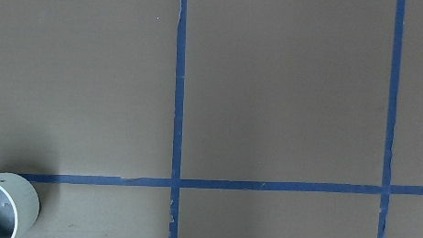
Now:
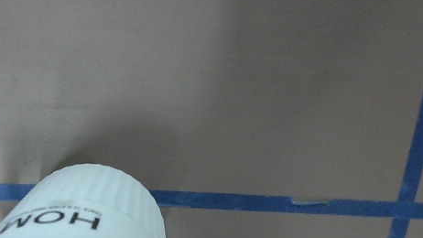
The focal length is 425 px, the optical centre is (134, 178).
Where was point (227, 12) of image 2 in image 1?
[81, 92]
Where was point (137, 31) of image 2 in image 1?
[43, 101]
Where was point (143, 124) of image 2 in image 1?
[47, 142]
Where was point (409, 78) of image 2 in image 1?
[165, 120]
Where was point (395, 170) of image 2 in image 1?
[166, 163]
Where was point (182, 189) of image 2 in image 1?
[67, 174]
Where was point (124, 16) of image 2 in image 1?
[37, 95]
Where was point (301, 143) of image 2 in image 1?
[121, 150]
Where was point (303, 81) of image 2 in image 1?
[118, 121]
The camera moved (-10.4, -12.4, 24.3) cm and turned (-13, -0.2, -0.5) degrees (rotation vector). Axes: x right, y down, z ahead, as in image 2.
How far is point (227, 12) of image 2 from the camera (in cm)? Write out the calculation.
Match in image 1: (81, 92)
Lens distortion: small
Without the rotation = (81, 92) rotated by (13, 0.2, 0.5) degrees = (80, -16)
Shift in x = 80 - 227 = -147 px
Pixels from centre = 80 - 134 = -54 px
Depth = (focal length * move right - pixels from centre * move ahead) / shift = (425 * (-10.4) - (-54) * 24.3) / (-147) = (-4420 - (-1312.2)) / (-147) = -3107.8 / (-147) = 21.1 cm
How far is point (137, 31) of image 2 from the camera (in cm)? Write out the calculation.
Match in image 1: (43, 101)
Lens distortion: small
Without the rotation = (43, 101) rotated by (13, 0.2, 0.5) degrees = (39, -6)
Shift in x = 39 - 137 = -98 px
Pixels from centre = 39 - 134 = -95 px
Depth = (focal length * move right - pixels from centre * move ahead) / shift = (425 * (-10.4) - (-95) * 24.3) / (-98) = (-4420 - (-2308.5)) / (-98) = -2111.5 / (-98) = 21.5 cm
